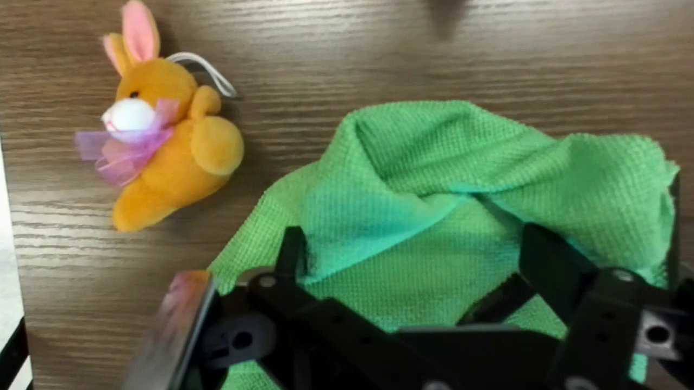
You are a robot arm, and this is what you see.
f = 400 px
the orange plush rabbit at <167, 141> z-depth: 142 mm.
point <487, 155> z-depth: 150 mm.
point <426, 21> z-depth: 163 mm.
